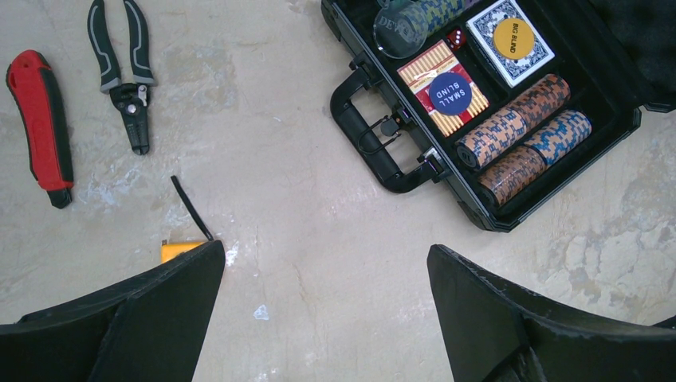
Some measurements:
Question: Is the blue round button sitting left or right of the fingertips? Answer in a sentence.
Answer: That's right.

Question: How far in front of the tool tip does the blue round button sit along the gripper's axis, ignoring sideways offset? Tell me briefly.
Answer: 0.255 m ahead.

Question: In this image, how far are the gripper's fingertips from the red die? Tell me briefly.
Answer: Looks like 0.340 m.

